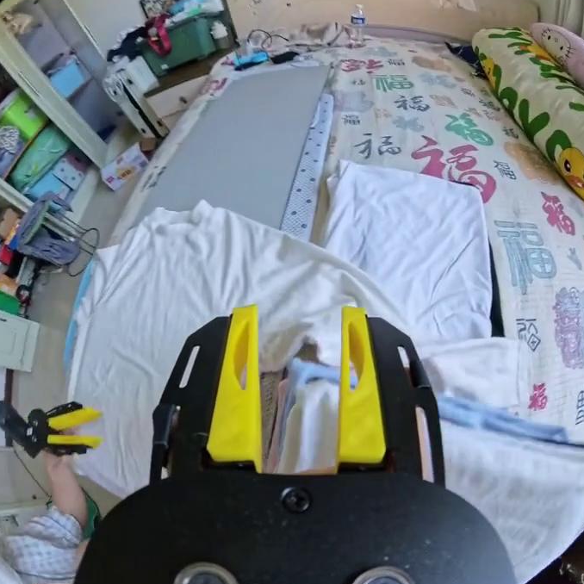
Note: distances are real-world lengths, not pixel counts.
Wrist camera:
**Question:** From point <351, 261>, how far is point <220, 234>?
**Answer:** 12 in

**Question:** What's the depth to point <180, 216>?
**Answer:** 24 in

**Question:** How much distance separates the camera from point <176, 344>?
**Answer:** 18 in

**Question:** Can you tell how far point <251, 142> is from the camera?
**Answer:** 27 in

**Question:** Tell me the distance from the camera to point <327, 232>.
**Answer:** 18 in

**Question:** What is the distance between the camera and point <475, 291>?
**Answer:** 15 in

